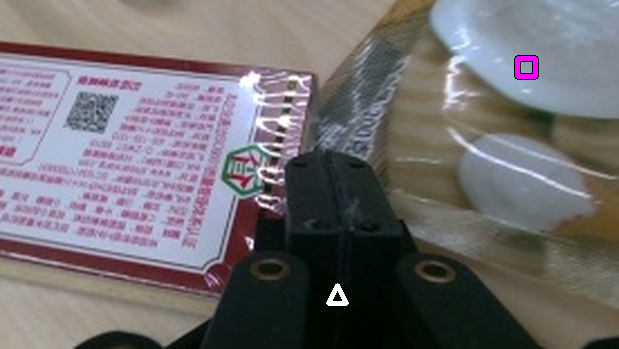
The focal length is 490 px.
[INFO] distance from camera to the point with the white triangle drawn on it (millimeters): 76
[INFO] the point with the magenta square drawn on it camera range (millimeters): 126
